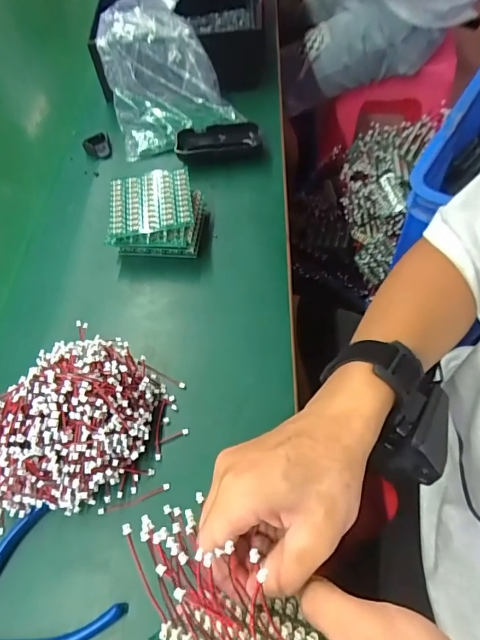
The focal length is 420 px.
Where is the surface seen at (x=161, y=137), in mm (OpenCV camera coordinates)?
(-107, -248, 562)

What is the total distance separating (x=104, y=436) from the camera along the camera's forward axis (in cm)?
32.6

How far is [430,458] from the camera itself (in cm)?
27.2

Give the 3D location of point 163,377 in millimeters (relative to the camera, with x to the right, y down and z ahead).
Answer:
(-71, 53, 394)

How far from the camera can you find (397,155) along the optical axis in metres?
0.831

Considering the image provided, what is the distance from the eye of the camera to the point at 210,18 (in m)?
0.646

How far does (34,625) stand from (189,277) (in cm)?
31.8

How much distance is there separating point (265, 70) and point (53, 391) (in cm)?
82.1

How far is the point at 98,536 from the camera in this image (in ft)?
1.101

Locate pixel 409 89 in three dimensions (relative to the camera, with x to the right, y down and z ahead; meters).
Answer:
(0.467, -0.636, 1.158)

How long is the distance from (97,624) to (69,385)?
0.540 ft

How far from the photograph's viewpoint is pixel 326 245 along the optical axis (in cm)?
89.6

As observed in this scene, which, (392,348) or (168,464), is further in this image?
(168,464)

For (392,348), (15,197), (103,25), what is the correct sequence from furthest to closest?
(15,197) → (103,25) → (392,348)

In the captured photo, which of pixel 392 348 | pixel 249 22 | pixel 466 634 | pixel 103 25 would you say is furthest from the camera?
pixel 249 22

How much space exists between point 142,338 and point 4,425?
0.137 metres

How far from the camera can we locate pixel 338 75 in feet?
3.480

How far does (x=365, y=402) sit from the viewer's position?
0.259 meters

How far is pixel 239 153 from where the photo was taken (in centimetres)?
53.6

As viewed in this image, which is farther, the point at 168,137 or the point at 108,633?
the point at 168,137

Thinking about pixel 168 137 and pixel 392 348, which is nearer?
pixel 392 348

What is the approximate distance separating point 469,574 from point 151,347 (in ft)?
1.195

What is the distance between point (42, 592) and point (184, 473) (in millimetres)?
132
